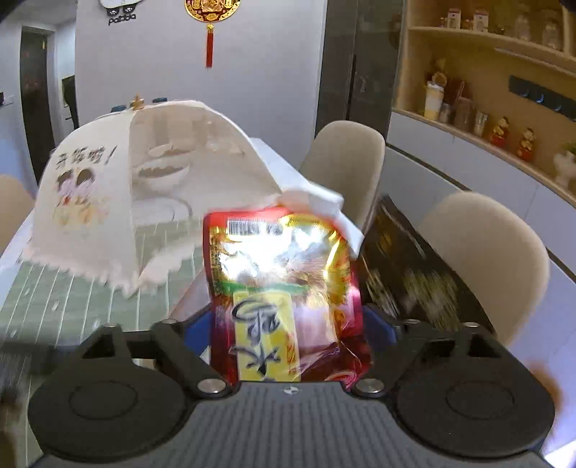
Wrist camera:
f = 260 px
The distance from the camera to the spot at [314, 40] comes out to 1.552 m.
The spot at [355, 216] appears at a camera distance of 0.988 m.
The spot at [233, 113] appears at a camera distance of 1.738 m.
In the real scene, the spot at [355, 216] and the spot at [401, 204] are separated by 0.422 m, point to point.
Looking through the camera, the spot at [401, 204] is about 1.258 m away.
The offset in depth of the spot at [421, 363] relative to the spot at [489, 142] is -0.789 m.
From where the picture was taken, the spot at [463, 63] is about 0.894 m away.
